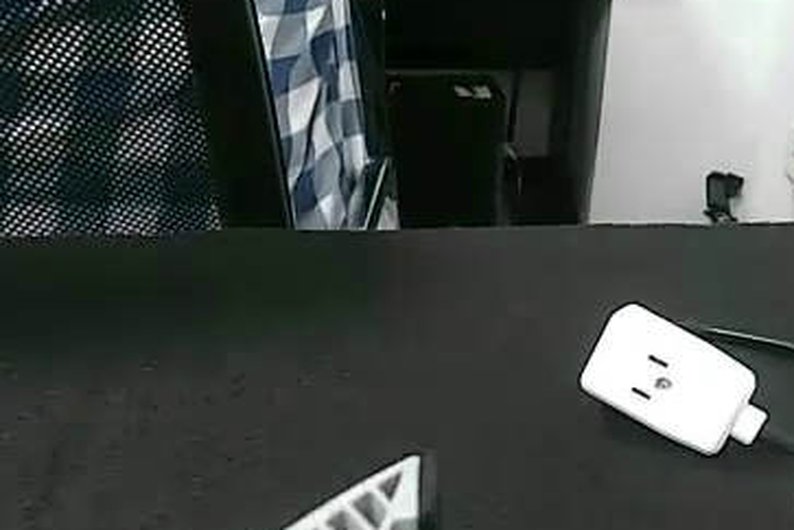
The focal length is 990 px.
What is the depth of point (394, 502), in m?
0.12
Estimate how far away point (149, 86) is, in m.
0.47
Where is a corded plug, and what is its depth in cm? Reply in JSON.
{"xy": [666, 377], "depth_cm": 28.4}
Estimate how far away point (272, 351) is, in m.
0.31
